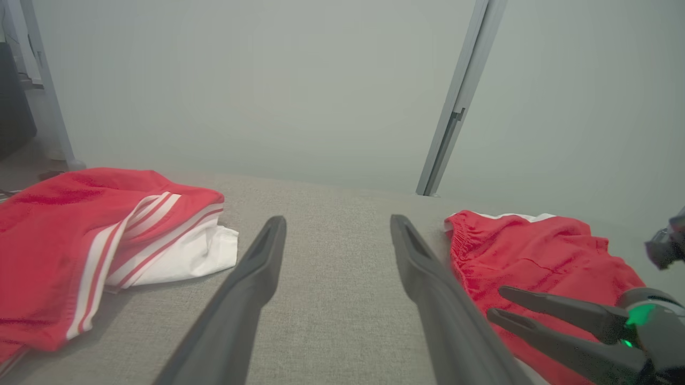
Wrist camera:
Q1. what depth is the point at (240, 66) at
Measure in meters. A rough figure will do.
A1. Roughly 0.58 m.

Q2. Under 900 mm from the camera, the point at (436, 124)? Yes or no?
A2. Yes

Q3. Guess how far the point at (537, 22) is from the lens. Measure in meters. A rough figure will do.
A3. Around 0.59 m.

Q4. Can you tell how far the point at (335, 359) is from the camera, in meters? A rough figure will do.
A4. Somewhere near 0.20 m.

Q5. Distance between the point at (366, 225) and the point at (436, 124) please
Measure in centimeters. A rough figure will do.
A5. Looks like 48 cm.

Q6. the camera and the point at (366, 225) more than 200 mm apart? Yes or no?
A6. Yes

